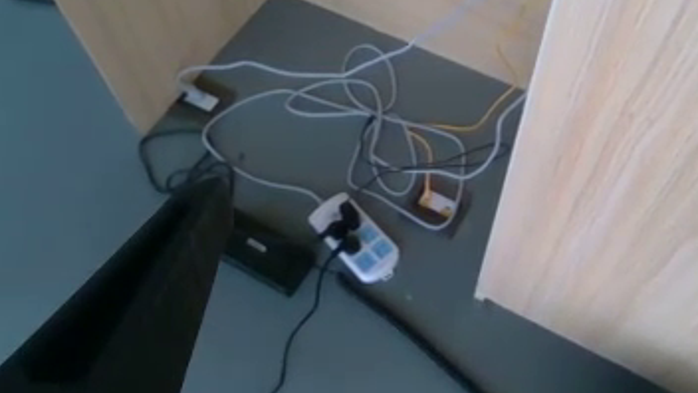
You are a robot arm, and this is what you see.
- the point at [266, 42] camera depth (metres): 1.35
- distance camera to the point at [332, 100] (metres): 1.27
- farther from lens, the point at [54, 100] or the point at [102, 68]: point at [54, 100]
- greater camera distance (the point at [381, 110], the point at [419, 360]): point at [381, 110]
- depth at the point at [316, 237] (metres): 1.14
